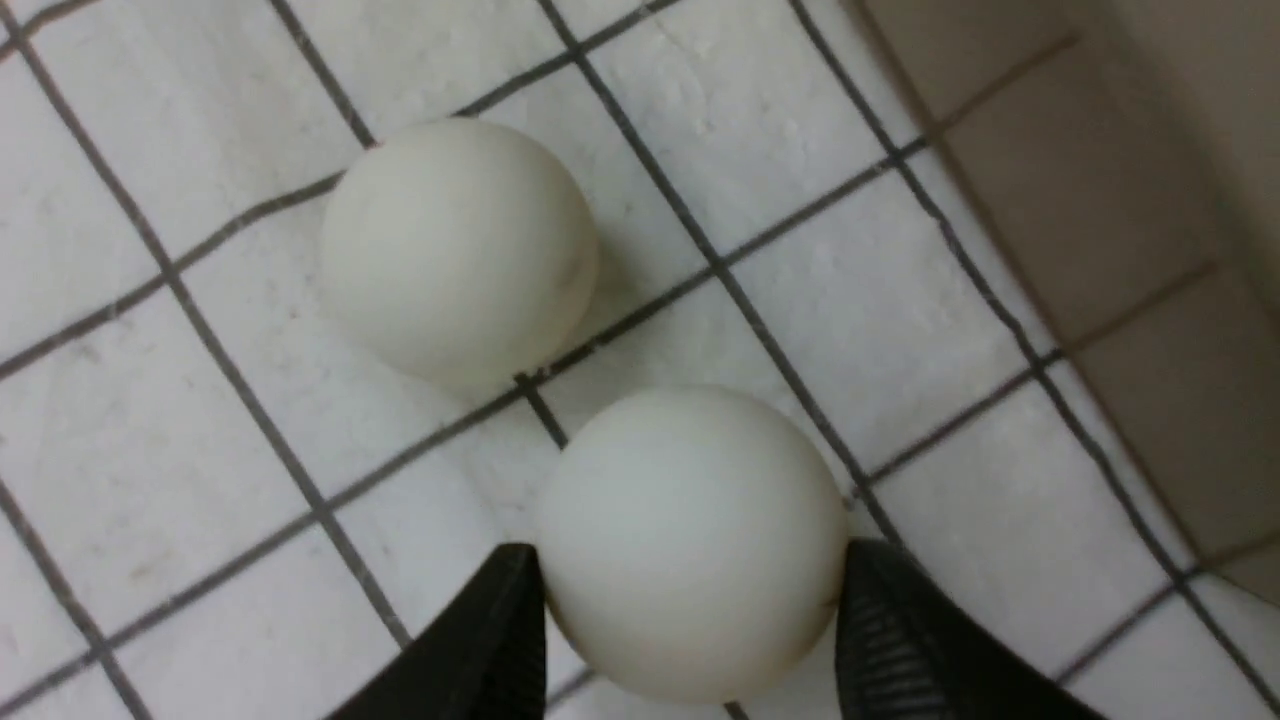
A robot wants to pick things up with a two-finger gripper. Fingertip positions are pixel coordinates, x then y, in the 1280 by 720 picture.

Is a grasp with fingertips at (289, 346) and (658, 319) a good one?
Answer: Yes

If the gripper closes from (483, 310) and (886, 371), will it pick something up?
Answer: No

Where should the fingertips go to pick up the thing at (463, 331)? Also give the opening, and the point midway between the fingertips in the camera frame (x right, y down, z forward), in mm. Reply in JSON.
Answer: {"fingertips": [[279, 340], [646, 212]], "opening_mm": 61, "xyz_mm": [-31, -16, 146]}

